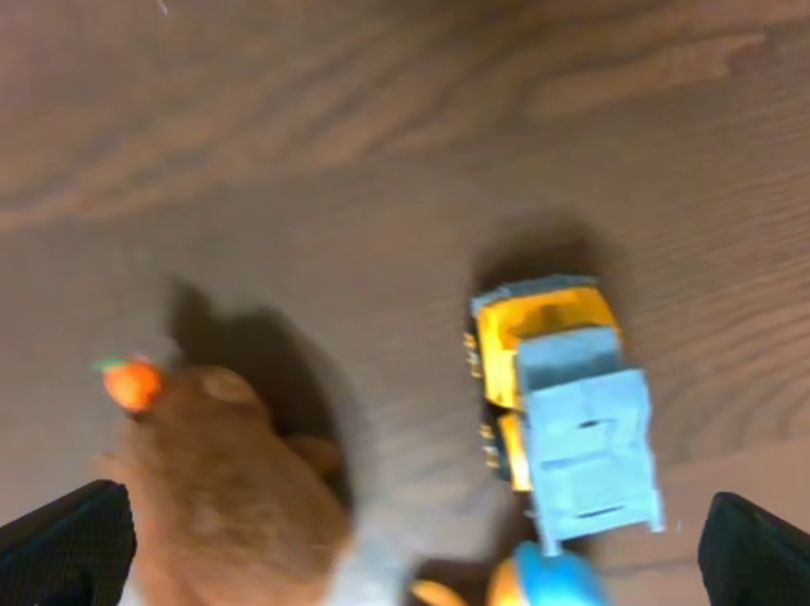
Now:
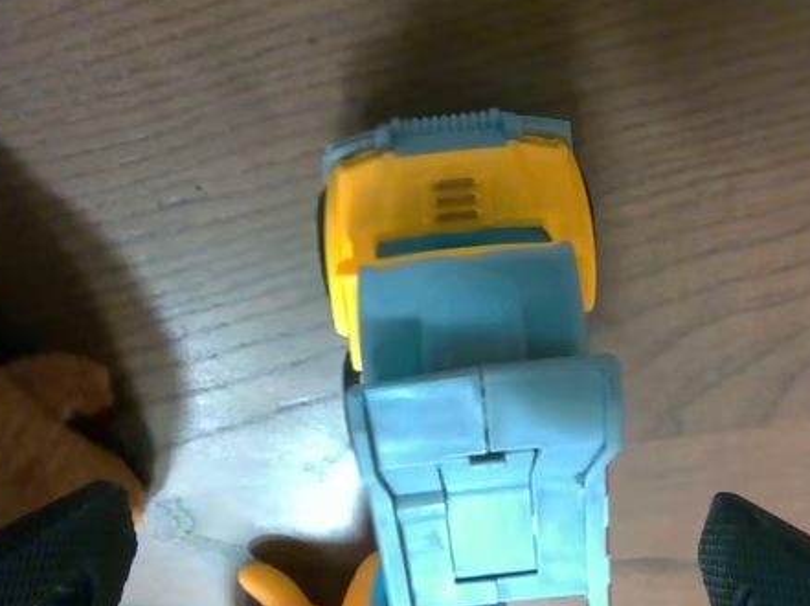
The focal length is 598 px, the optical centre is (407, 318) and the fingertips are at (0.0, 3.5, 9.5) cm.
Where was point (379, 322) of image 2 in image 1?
[529, 368]
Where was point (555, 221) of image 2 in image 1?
[601, 320]
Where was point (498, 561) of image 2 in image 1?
[599, 502]
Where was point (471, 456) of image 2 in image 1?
[581, 423]
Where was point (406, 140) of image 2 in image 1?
[518, 291]
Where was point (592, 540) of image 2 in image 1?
[646, 486]
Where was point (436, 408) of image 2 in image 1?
[563, 401]
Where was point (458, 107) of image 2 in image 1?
[537, 275]
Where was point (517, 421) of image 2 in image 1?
[601, 403]
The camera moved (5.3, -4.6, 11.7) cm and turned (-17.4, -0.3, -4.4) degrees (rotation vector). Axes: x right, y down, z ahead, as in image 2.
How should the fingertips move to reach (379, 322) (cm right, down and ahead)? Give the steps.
In image 1: (529, 368)
Lens distortion: small
Without the rotation = (529, 368) rotated by (17.4, 0.3, 4.4) degrees = (537, 194)
Shift in x = 537 − 379 = 158 px
Pixels from centre = 537 − 407 = 130 px
Depth = (focal length × move right − pixels from centre × move ahead) ÷ shift = (598 × 5.3 − 130 × 11.7) ÷ 158 = (3169.4 − 1521) ÷ 158 = 1648.4 ÷ 158 = 10.4 cm
Right of the camera = (x − centre x) × depth ÷ focal length = (379 − 407) × 10.4 ÷ 598 = -0.5 cm
Down from the camera = (y − centre y) × depth ÷ focal length = (322 − 318) × 10.4 ÷ 598 = 0.1 cm
Offset = (right, down, depth) − fingertips = (-0.5, 0.1, 10.4) − (0.0, 3.5, 9.5) = (-0.5, -3.4, 0.9) cm
Between the fingers? no
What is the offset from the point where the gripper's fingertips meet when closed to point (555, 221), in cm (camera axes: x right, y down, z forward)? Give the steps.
In image 1: (601, 320)
Lens distortion: small
Without the rotation = (601, 320) rotated by (17.4, 0.3, 4.4) degrees = (619, 149)
Shift in y = 149 − 221 = -72 px
Pixels from centre = 149 − 318 = -169 px
Depth = (focal length × move down − pixels from centre × move ahead) ÷ shift = (598 × (-4.6) − (-169) × 11.7) ÷ (-72) = (-2750.8 − (-1977.3)) ÷ (-72) = -773.5 ÷ (-72) = 10.7 cm
Right of the camera = (x − centre x) × depth ÷ focal length = (555 − 407) × 10.7 ÷ 598 = 2.6 cm
Down from the camera = (y − centre y) × depth ÷ focal length = (221 − 318) × 10.7 ÷ 598 = -1.7 cm
Offset = (right, down, depth) − fingertips = (2.6, -1.7, 10.7) − (0.0, 3.5, 9.5) = (2.6, -5.2, 1.2) cm
Between the fingers? no
